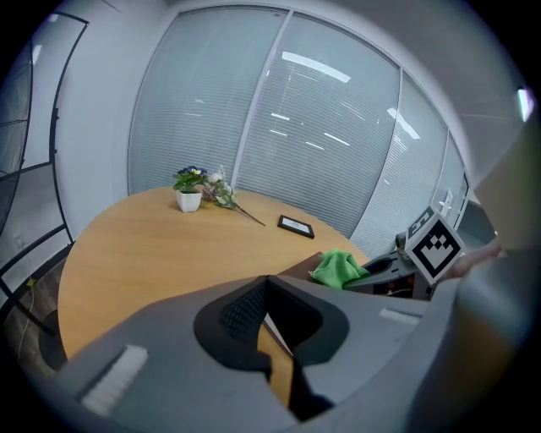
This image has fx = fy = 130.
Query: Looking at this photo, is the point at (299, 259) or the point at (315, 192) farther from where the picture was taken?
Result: The point at (315, 192) is the more distant one.
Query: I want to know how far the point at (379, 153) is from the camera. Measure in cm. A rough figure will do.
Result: The point at (379, 153) sits about 77 cm away.
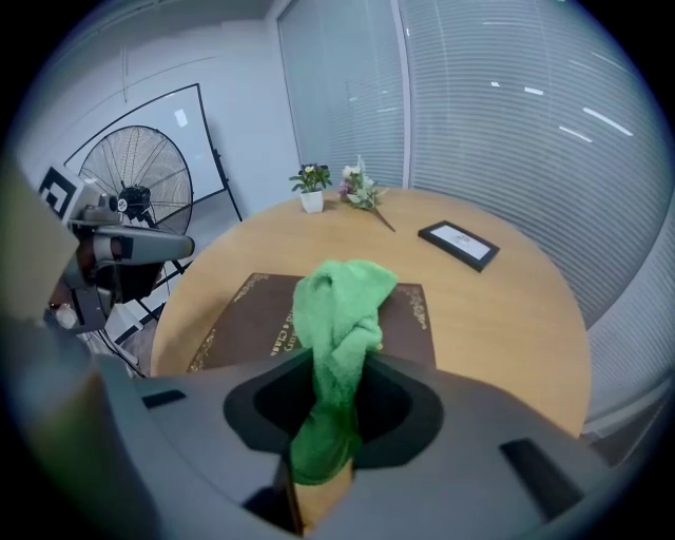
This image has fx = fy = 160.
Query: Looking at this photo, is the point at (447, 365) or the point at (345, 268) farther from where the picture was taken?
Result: The point at (447, 365) is the more distant one.
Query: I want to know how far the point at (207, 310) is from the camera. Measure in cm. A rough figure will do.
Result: The point at (207, 310) sits about 22 cm away.
